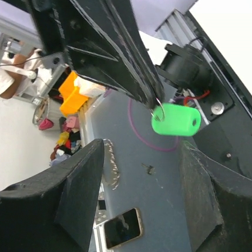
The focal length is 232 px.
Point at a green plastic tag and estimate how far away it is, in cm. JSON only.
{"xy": [176, 120], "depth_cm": 15.7}
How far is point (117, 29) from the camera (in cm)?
14.2
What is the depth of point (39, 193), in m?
0.065
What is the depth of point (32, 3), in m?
0.152
